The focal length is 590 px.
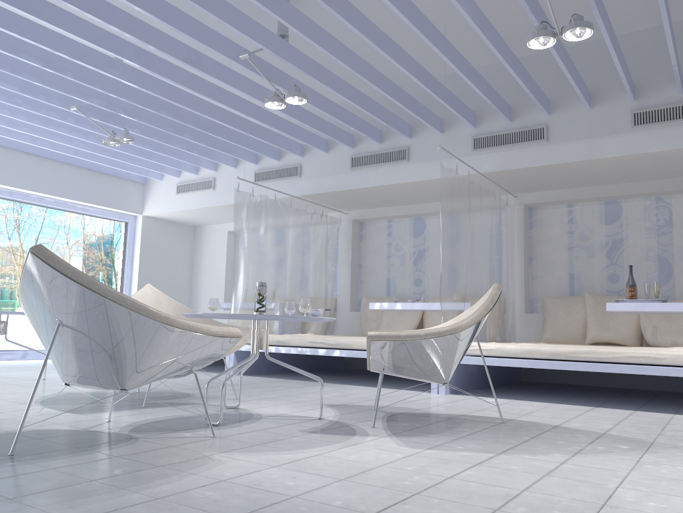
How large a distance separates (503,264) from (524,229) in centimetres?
63

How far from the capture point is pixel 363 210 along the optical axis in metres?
7.55

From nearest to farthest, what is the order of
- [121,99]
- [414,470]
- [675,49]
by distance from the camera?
[414,470] < [675,49] < [121,99]

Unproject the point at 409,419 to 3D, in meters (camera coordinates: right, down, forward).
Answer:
(0.37, 0.89, 3.21)

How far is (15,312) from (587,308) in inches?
198

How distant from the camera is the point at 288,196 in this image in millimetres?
6959

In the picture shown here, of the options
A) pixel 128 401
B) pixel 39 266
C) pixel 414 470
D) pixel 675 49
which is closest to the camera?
pixel 414 470

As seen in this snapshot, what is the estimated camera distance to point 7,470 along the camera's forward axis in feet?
6.15

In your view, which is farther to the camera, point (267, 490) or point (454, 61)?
point (454, 61)

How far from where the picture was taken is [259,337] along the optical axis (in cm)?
317

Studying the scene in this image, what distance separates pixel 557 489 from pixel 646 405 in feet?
9.47

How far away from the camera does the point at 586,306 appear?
228 inches

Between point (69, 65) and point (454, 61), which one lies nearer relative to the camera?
point (454, 61)

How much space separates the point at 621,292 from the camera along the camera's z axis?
19.6 feet

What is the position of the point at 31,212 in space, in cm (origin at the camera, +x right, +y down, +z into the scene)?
(-465, -66, 886)

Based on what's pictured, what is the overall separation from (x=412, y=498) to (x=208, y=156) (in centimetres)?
598

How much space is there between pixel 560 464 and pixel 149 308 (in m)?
1.64

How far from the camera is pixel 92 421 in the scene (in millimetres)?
2840

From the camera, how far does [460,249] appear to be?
509 cm

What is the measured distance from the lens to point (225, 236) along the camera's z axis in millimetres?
8843

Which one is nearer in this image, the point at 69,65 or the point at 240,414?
the point at 240,414

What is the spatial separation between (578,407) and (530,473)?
2.17 m

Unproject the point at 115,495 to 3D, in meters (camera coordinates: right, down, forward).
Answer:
(-0.63, 0.66, 1.63)
